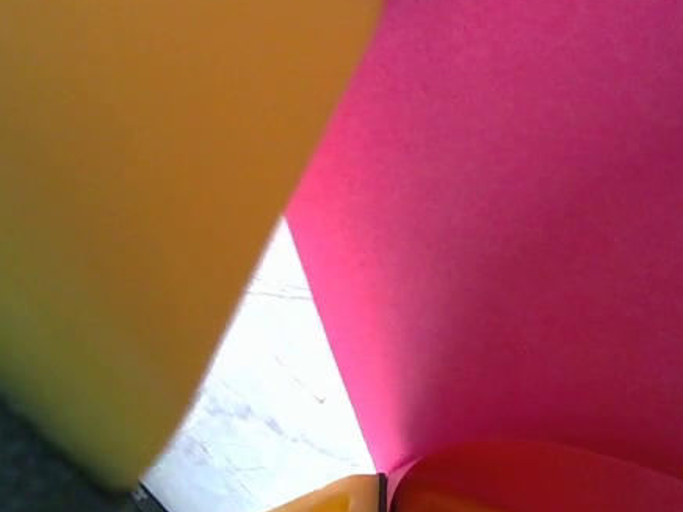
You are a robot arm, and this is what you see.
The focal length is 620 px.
Q1. Checking: how far is the spot at pixel column 613, row 389 from my camera right now, in centimetres? Just the number.
A1. 5.8

Q2. Need depth of the spot at pixel column 361, row 401 from the camera. Give it in centimetres. Just the number.
A2. 9.7

Q3. So how far is the spot at pixel column 325, row 464 from the spot at pixel column 361, row 401, in centimetres? Just the number.
A3. 3.8

Q4. Say which is more distant from the camera: the spot at pixel column 502, row 484 or the spot at pixel column 290, row 304.
A4. spot at pixel column 290, row 304

Q5. depth of the spot at pixel column 318, row 342
Give it in centimetres. Just the number.
A5. 10.1

Q6. What is the distance between the camera and the spot at pixel column 289, row 313, in centimetres? Just the number.
A6. 10.5

